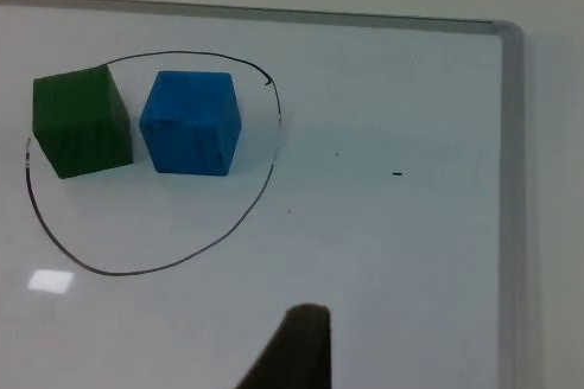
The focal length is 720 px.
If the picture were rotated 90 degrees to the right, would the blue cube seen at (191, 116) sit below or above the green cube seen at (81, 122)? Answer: below
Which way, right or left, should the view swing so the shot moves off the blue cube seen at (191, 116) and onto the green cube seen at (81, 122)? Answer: left
